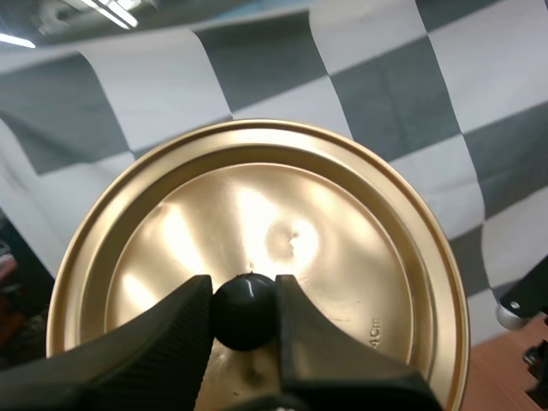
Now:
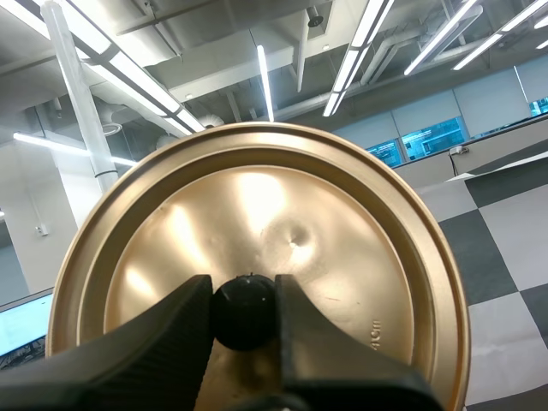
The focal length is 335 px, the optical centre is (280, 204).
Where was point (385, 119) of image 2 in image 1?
out of view
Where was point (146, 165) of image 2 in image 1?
moved
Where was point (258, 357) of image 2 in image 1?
moved
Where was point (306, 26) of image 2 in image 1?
out of view
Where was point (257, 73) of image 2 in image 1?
out of view
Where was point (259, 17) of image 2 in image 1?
out of view
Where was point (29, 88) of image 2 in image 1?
out of view
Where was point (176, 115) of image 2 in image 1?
out of view
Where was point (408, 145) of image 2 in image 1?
hidden
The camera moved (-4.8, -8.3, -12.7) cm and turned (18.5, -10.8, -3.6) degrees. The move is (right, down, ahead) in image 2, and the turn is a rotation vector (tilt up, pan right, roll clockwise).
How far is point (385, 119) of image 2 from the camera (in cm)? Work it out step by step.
Match in image 1: out of view, so can't triangulate
Estimated depth ~ 550.4 cm
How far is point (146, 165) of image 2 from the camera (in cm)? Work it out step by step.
Match in image 1: it moved, so can't triangulate
Estimated depth ~ 15.7 cm
